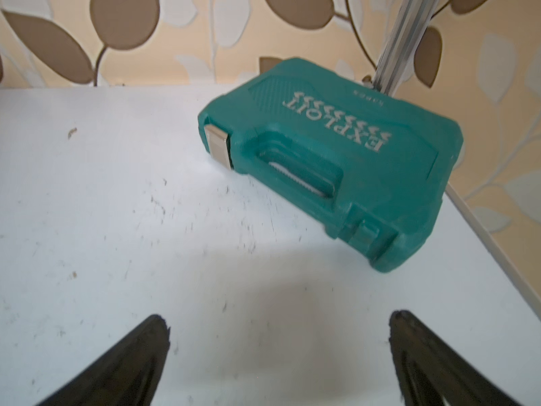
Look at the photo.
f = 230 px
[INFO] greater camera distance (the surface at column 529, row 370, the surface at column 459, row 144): surface at column 459, row 144
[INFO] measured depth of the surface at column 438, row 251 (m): 0.221
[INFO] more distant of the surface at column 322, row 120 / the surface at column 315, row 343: surface at column 322, row 120
